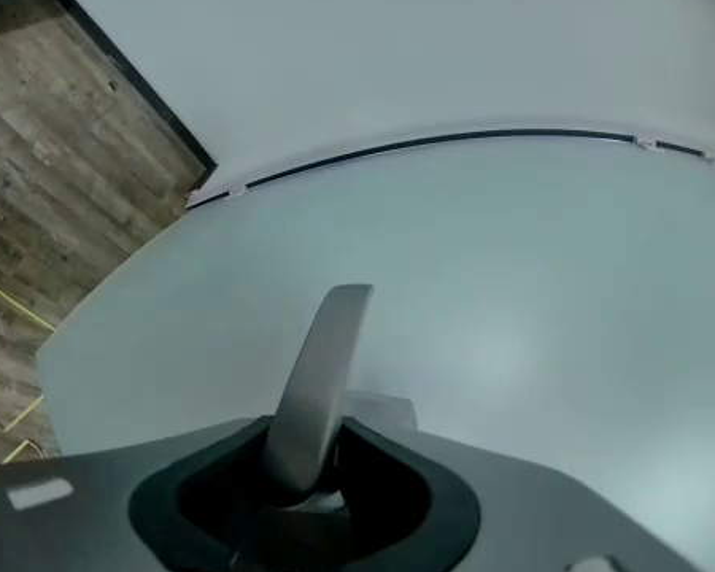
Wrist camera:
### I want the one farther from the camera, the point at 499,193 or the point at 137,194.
The point at 137,194.

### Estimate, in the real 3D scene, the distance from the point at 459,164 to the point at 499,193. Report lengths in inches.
5.5 inches.

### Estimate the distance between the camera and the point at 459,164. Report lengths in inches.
22.2 inches.

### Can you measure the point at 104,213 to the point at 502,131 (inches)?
51.7 inches.

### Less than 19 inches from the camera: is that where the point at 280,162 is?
No.

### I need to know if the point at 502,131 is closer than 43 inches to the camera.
Yes.

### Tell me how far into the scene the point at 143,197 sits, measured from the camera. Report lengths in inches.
28.8 inches.

